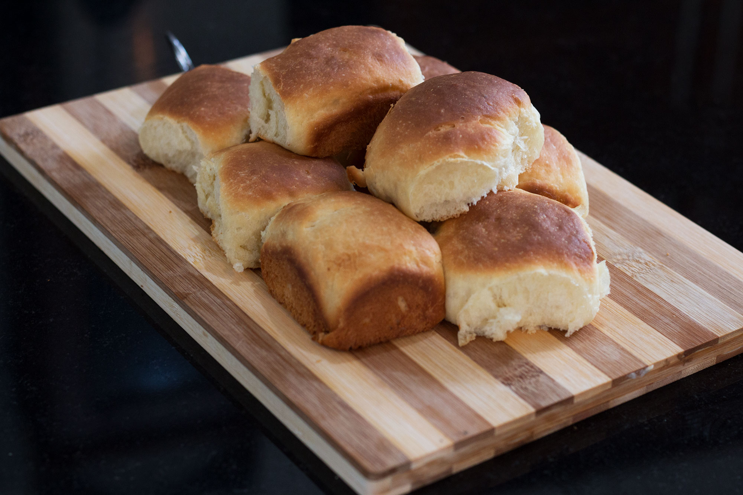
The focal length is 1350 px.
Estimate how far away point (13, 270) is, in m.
0.603
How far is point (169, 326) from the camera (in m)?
0.569
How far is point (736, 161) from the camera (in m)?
0.728
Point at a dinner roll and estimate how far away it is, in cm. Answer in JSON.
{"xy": [451, 145], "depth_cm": 54.2}
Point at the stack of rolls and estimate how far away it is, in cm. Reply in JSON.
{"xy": [407, 182], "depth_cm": 54.9}
